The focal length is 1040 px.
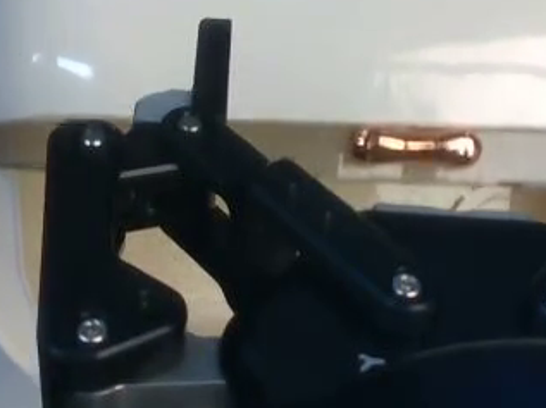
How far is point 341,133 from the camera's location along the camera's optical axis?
0.347 m

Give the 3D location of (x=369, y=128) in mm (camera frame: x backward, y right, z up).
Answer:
(-346, 32, 25)

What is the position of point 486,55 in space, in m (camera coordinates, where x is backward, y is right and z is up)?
(-0.364, 0.074, 0.051)

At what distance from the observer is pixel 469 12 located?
0.366 metres

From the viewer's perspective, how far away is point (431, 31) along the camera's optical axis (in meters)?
0.363

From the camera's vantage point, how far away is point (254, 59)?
0.356 metres

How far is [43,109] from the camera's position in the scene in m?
0.351

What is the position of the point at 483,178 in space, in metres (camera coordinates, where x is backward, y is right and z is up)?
(-0.351, 0.070, 0.009)

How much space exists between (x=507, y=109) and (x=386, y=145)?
4.7 cm

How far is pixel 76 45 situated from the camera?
357mm

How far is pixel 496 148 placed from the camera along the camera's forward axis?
35.1 cm

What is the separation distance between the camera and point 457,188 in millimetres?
356

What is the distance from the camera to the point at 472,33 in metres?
0.365
